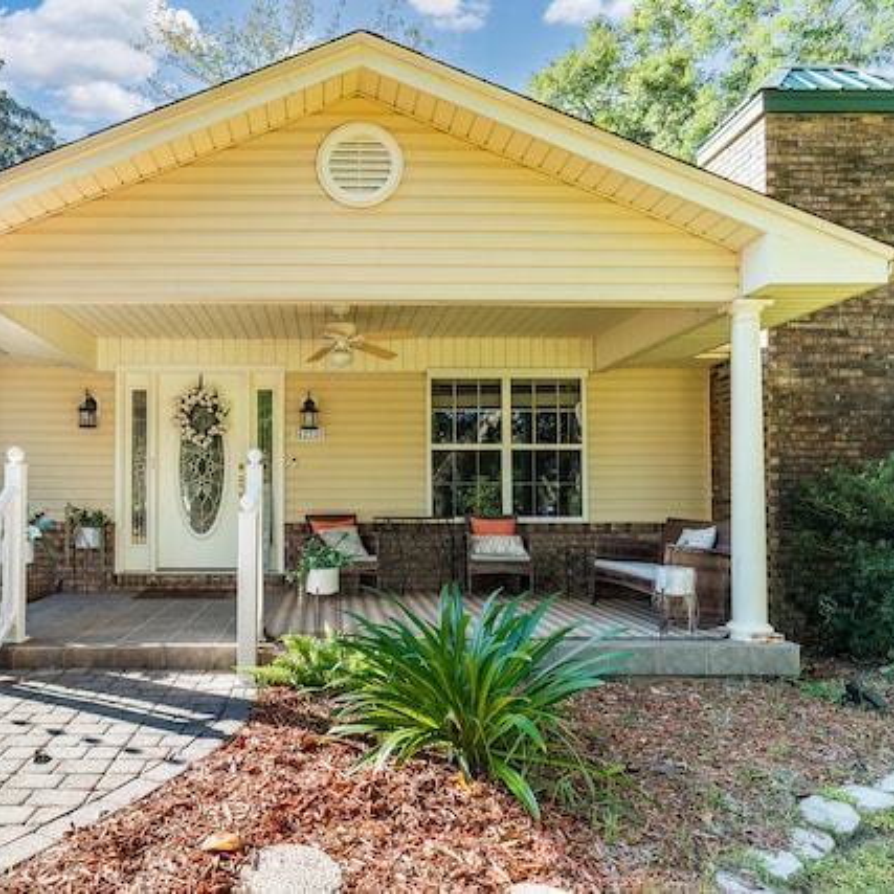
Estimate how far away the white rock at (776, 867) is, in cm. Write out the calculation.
Opposite edges: (749, 854), (803, 863)
Actual size ≈ 20.5 cm
Size in pixels = √((803 − 749)² + (863 − 854)²) = 55 px
Focal length ≈ 710 px
Distance = focal length × actual size ÷ size in pixels = 710 × 20.5 ÷ 55 = 264.6 cm
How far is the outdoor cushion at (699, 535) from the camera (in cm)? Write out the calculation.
Opposite edges: (676, 539), (717, 539)
Actual size ≈ 38.9 cm
Size in pixels = 717 − 676 = 41 px
Distance = focal length × actual size ÷ size in pixels = 710 × 38.9 ÷ 41 = 673.6 cm
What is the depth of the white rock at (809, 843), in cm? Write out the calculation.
Opposite edges: (789, 843), (834, 843)
Actual size ≈ 18.2 cm
Size in pixels = 834 − 789 = 45 px
Distance = focal length × actual size ÷ size in pixels = 710 × 18.2 ÷ 45 = 287.2 cm
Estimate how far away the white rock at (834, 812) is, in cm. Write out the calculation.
Opposite edges: (799, 804), (859, 825)
Actual size ≈ 27.1 cm
Size in pixels = √((859 − 799)² + (825 − 804)²) = 64 px
Distance = focal length × actual size ÷ size in pixels = 710 × 27.1 ÷ 64 = 300.6 cm
